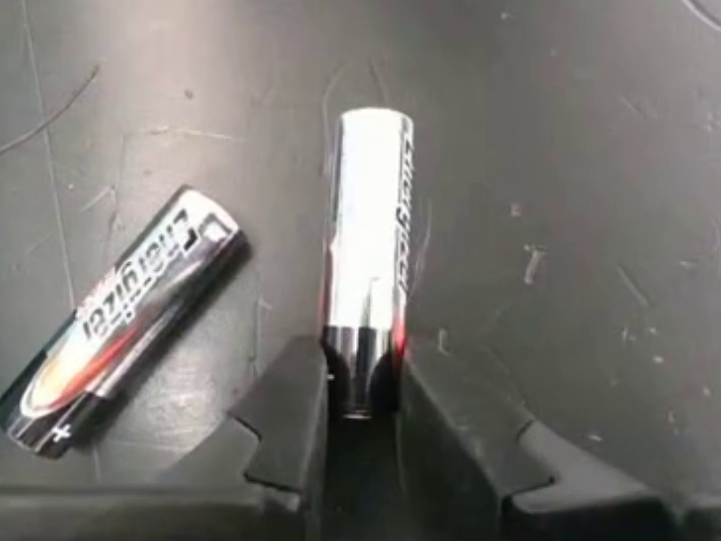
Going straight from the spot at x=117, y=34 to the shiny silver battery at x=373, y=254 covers 61 mm.
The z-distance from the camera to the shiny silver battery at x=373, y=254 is 101 mm.
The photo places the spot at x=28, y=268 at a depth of 104 mm.
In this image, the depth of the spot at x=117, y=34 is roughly 111 mm.
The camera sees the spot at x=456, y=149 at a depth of 112 mm.
